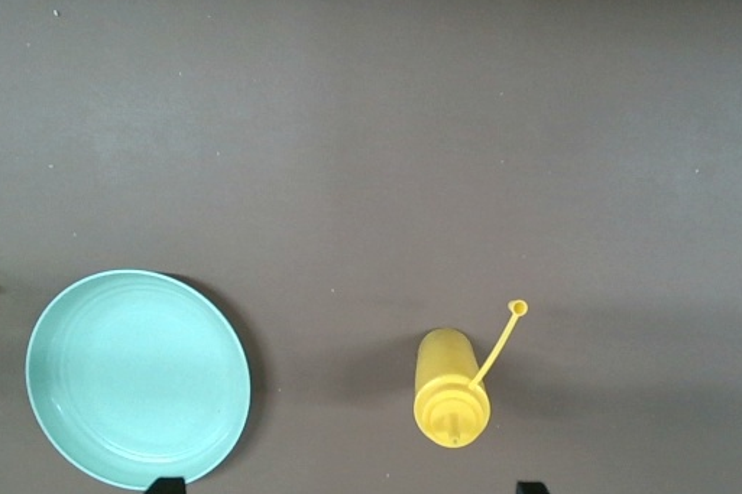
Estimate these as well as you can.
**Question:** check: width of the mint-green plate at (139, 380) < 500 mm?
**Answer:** Yes.

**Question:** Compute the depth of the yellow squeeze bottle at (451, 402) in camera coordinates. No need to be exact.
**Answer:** 341 mm.

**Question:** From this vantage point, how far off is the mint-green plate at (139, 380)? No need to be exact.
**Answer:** 502 mm.

